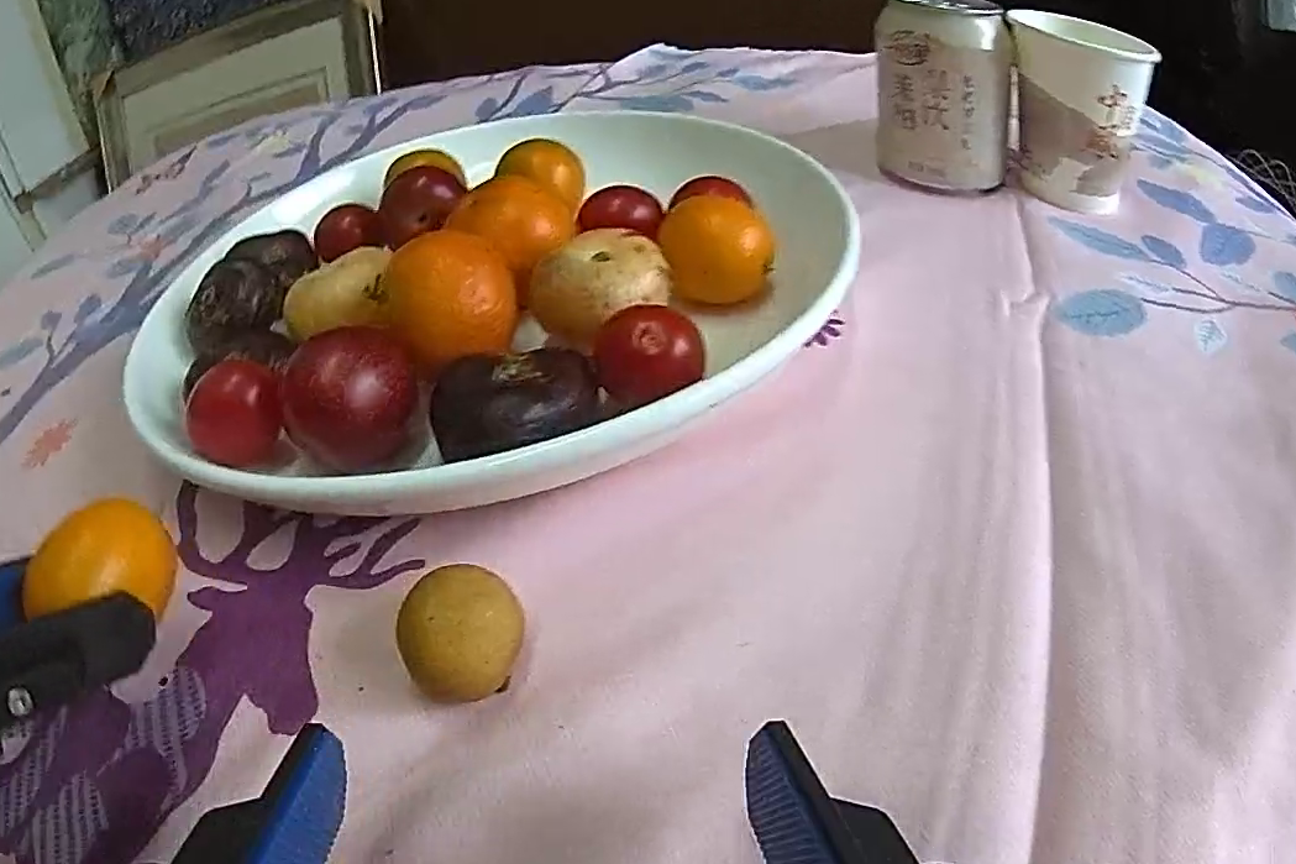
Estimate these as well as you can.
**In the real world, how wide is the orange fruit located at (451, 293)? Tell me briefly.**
About 3.6cm.

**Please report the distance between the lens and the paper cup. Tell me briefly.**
About 20.8cm from the camera.

